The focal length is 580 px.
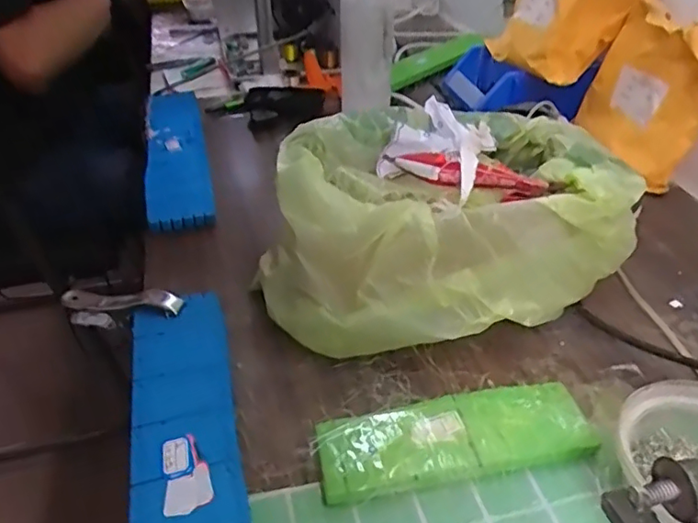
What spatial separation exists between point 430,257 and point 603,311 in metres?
0.172

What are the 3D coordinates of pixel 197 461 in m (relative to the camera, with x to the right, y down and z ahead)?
(-0.096, 0.128, 0.368)

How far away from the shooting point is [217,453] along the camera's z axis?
37.1cm

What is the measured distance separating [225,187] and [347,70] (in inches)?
10.19

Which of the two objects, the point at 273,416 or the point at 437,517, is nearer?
the point at 437,517

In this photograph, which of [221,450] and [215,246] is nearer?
[221,450]

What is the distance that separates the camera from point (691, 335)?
1.556 feet

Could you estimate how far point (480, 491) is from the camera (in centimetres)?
35.7

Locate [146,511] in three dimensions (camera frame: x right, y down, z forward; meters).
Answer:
(-0.120, 0.148, 0.341)

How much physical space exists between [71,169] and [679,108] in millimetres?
824

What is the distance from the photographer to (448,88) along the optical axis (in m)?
0.829

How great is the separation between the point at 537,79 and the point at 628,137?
0.430 ft

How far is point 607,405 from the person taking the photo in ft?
1.246

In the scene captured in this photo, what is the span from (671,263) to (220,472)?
44.9 cm

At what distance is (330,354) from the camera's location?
0.449 metres

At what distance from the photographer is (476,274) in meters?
0.439

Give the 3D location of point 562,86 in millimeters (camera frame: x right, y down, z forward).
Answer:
(261, -214, 703)

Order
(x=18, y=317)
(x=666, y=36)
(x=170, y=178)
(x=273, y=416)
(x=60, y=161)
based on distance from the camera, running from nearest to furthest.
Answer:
(x=273, y=416)
(x=666, y=36)
(x=170, y=178)
(x=60, y=161)
(x=18, y=317)

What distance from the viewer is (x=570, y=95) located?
0.736 metres

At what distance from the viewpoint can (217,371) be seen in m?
0.425

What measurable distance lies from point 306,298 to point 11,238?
0.700 metres

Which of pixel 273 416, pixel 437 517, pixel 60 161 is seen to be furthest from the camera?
pixel 60 161
